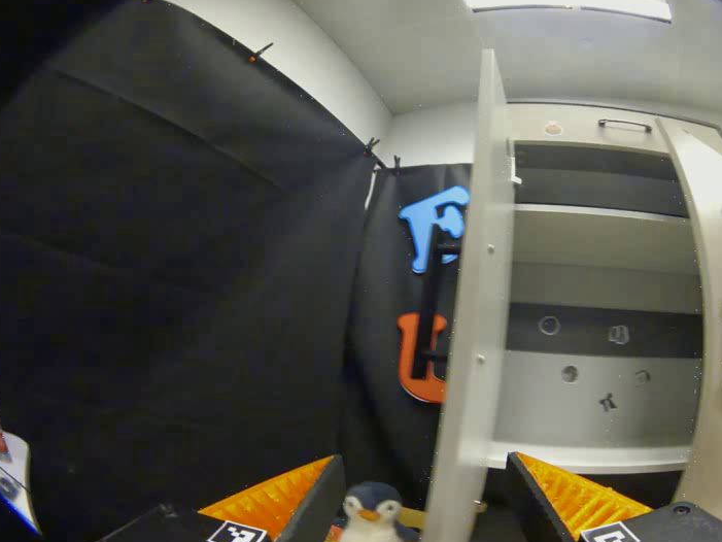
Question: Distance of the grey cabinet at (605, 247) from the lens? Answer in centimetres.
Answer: 51.4cm, roughly.

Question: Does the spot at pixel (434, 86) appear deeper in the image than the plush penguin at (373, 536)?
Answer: Yes

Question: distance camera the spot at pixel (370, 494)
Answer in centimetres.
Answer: Close to 44.6cm.

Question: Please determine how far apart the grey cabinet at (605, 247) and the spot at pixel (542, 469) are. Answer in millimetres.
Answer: That's roughly 596mm.

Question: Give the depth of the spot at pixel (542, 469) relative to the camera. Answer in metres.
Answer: Looks like 0.099m.

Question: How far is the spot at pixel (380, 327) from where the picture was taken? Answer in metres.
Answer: About 1.010m from the camera.

